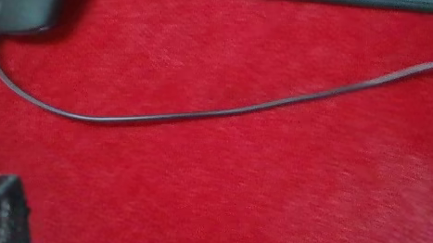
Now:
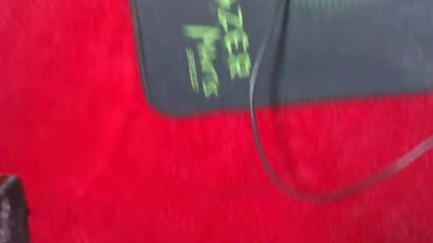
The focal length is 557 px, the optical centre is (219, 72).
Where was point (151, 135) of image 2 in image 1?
[144, 8]
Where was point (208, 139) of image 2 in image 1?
[212, 25]
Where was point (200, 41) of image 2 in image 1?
out of view
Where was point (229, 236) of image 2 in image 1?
[215, 150]
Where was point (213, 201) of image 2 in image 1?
[204, 104]
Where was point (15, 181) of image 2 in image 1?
on the gripper
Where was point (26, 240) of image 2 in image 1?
on the gripper
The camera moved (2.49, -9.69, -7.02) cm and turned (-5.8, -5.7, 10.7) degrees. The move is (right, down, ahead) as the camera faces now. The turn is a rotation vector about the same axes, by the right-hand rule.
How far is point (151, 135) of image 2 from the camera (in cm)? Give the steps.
Same point in image 1: (144, 8)
Lens distortion: small
Without the rotation = (144, 8) rotated by (5.8, 5.7, -10.7) degrees = (183, -39)
Parallax in y = -39 − 135 = -174 px
Pixels from centre = -39 − 72 = -111 px
Depth = (focal length × move down − pixels from centre × move ahead) / parallax = (557 × (-9.69) − (-111) × (-7.02)) / (-174) = (-5397.33 − 779.22) / (-174) = -6176.55 / (-174) = 35.5 cm
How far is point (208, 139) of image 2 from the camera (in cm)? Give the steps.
Same point in image 1: (212, 25)
Lens distortion: small
Without the rotation = (212, 25) rotated by (5.8, 5.7, -10.7) degrees = (253, -35)
Parallax in y = -35 − 139 = -174 px
Pixels from centre = -35 − 72 = -107 px
Depth = (focal length × move down − pixels from centre × move ahead) / parallax = (557 × (-9.69) − (-107) × (-7.02)) / (-174) = (-5397.33 − 751.14) / (-174) = -6148.47 / (-174) = 35.3 cm
